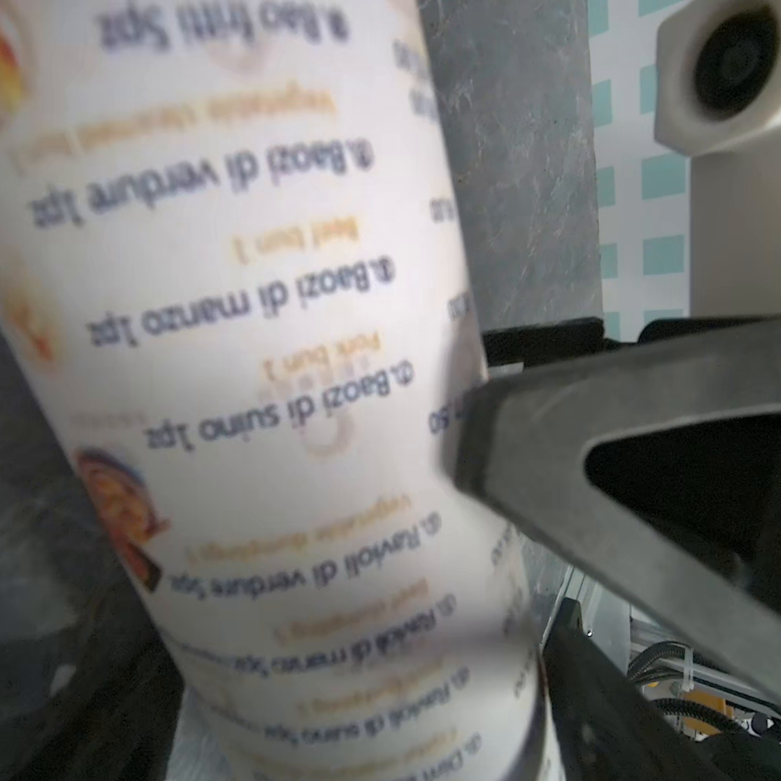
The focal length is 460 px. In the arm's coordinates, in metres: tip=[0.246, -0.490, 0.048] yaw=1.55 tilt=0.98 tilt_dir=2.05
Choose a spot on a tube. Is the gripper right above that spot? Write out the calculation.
Tube: pixel (264, 403)
Where the gripper would land: (254, 617)
Offset right in the image ≈ -0.037 m (measured in the arm's xy plane; from this camera angle, the point appears right of the landing spot)
Offset up in the image ≈ 0.053 m
Image right, in the arm's axes = (cos(yaw), sin(yaw)) = (cos(1.55), sin(1.55)) = (0.021, 1.000)
Image up, in the arm's axes = (-sin(yaw), cos(yaw)) = (-1.000, 0.021)
Move = offset right * image right + offset up * image up = -0.037 * (0.021, 1.000) + 0.053 * (-1.000, 0.021) = (-0.054, -0.036) m
Target = tip + move = (0.246, -0.490) + (-0.054, -0.036) = (0.192, -0.526) m
Distance to move = sqrt((-0.054)^2 + (-0.036)^2) = 0.065 m
Lined up (within 0.02 m)? 0.065 >= 0.02, so no
